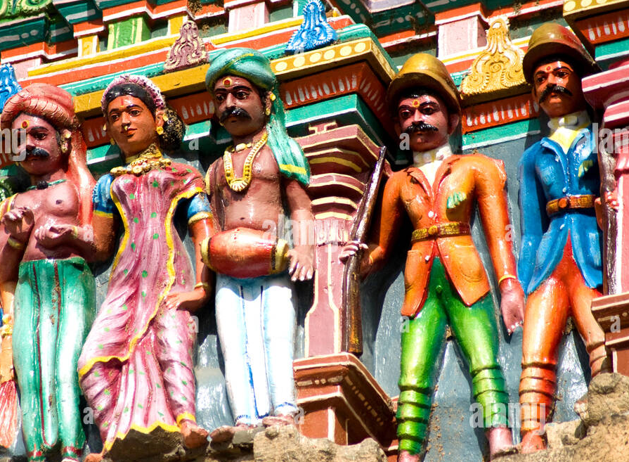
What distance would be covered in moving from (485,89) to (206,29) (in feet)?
8.32

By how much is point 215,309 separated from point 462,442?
70.9 inches

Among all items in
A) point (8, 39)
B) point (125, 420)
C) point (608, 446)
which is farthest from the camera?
point (8, 39)

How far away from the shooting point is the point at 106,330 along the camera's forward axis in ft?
36.1

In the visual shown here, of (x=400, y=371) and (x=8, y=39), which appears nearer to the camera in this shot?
(x=400, y=371)

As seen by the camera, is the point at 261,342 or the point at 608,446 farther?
the point at 261,342

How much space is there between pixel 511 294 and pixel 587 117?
1288mm

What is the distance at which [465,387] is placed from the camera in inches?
417

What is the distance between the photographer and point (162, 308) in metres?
11.1

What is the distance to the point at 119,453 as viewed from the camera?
34.5 feet

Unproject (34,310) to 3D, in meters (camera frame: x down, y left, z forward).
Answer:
(0.52, 1.83, 11.41)

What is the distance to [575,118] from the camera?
11062 millimetres

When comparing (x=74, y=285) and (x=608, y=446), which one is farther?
(x=74, y=285)

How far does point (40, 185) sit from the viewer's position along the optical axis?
11931 millimetres

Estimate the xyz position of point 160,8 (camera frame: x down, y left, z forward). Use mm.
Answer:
(-1665, 1151, 13137)

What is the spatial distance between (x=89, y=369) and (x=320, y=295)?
151 centimetres

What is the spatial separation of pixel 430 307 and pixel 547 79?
162 cm

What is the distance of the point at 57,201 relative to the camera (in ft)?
38.4

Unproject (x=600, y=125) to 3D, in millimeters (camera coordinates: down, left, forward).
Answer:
(-657, -1783, 10960)

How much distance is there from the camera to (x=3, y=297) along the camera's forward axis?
11774 millimetres

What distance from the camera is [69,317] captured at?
11.3m

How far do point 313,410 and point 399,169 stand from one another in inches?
78.3

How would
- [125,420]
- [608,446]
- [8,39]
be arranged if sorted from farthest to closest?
[8,39], [125,420], [608,446]
